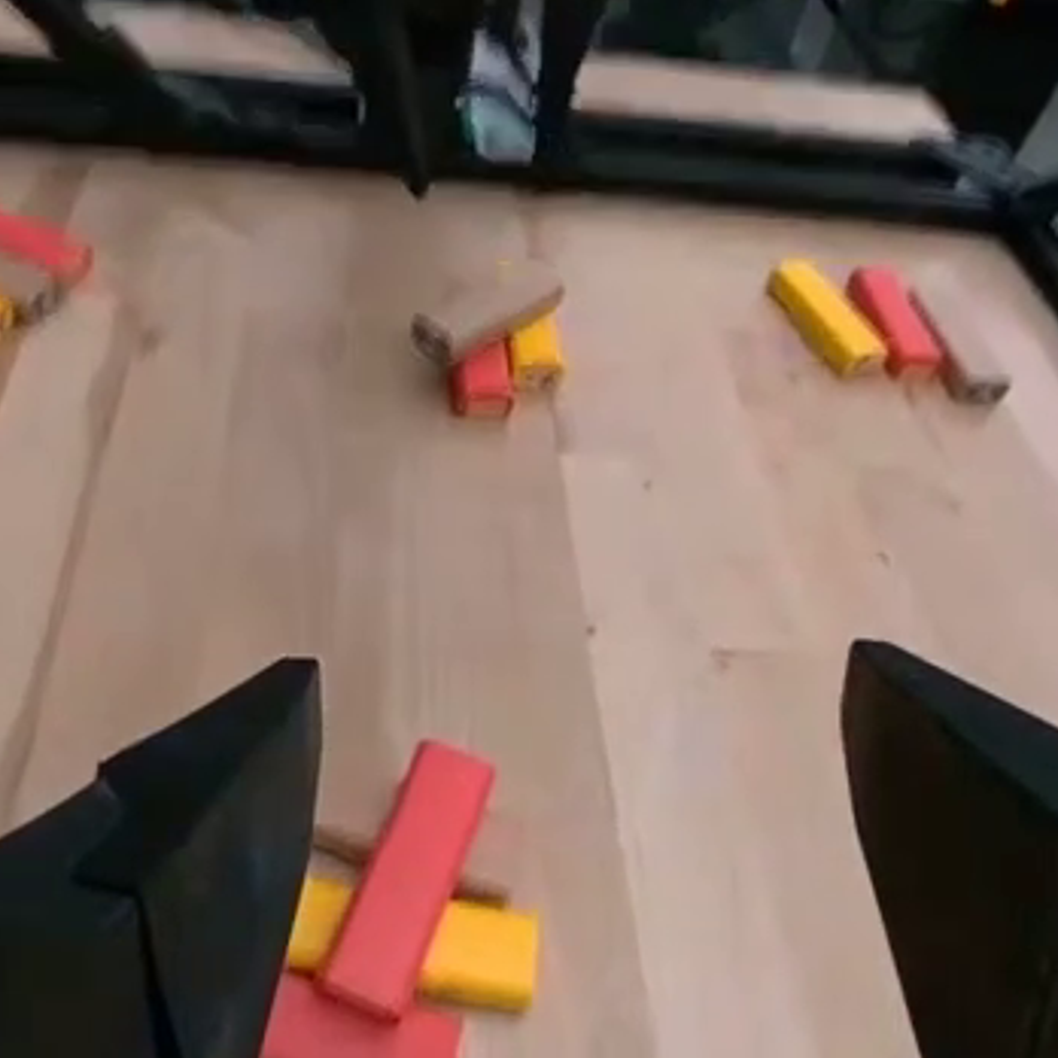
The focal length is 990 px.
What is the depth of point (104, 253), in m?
0.473
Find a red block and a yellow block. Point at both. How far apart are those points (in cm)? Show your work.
Red block: at (405, 889), depth: about 26.4 cm
Yellow block: at (843, 338), depth: about 48.0 cm
Difference in the image plane: about 28.0 cm
Depth difference = 48.0 - 26.4 = 21.6 cm
Straight-line distance = sqrt(difference in the image plane^2 + depth difference^2) = sqrt(28.0^2 + 21.6^2) = 35.4 cm
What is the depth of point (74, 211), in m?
0.494
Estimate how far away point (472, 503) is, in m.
0.397
